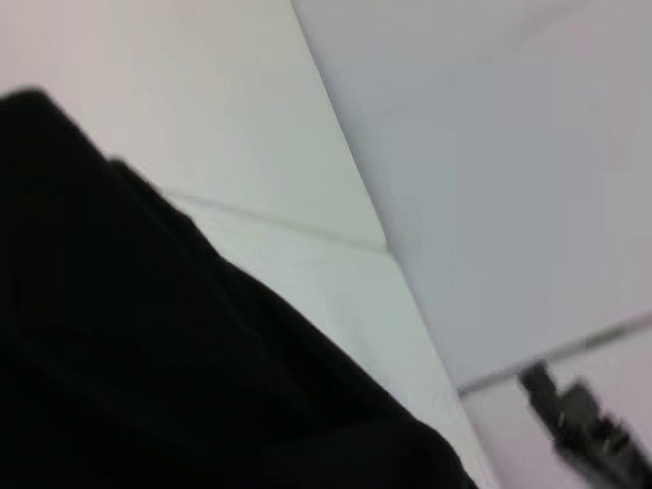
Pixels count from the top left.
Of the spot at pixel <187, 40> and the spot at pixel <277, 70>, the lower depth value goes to the spot at pixel <187, 40>.
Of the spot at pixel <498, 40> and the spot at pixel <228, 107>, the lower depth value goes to the spot at pixel <228, 107>.
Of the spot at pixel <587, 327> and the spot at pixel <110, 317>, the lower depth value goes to the spot at pixel <110, 317>.
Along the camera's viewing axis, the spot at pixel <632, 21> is 26 in out.
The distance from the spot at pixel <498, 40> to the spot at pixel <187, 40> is 15 in.
